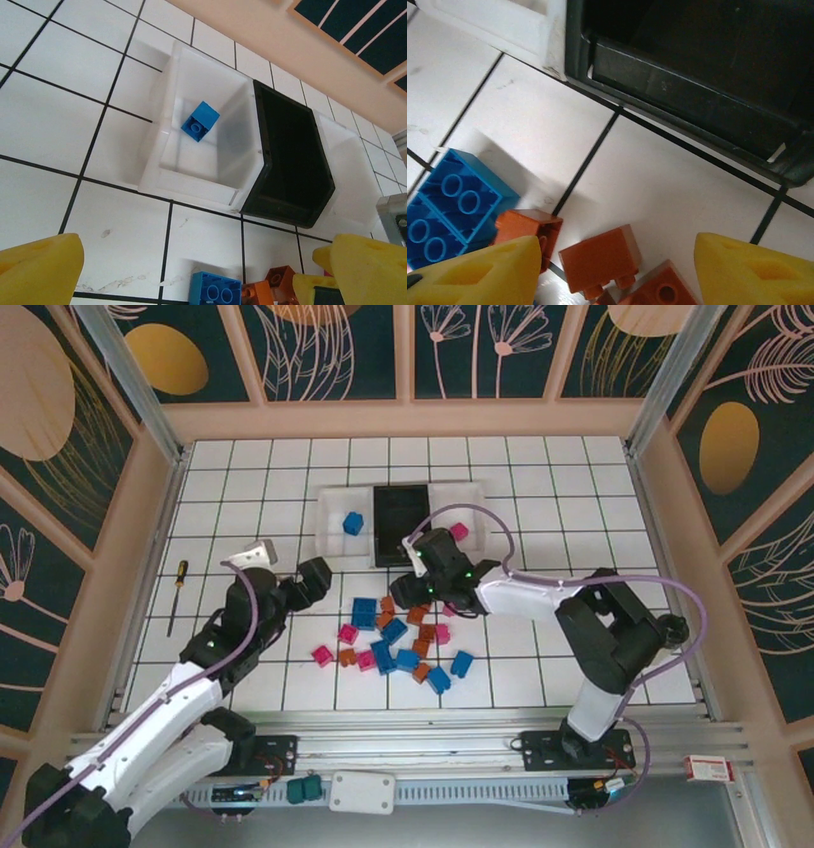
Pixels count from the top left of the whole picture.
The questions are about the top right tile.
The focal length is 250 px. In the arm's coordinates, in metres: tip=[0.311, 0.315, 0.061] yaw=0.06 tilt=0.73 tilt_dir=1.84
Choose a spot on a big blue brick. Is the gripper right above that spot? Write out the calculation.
Big blue brick: pixel (451, 203)
Going straight down, the gripper lands at: (623, 242)
Error right in the picture ~ -0.104 m
Error up in the picture ~ 0.021 m
Picture right, in the arm's axes = (cos(yaw), sin(yaw)) = (cos(0.06), sin(0.06)) = (0.998, 0.060)
Picture up, in the arm's axes = (-sin(yaw), cos(yaw)) = (-0.060, 0.998)
Move = error right * picture right + error up * picture up = -0.104 * (0.998, 0.060) + 0.021 * (-0.060, 0.998) = (-0.105, 0.015) m
New position = tip + move = (0.311, 0.315) + (-0.105, 0.015) = (0.206, 0.330) m
Distance to move = sqrt((-0.105)**2 + 0.015**2) = 0.106 m
Lined up (within 0.02 m)? 0.106 >= 0.02, so no
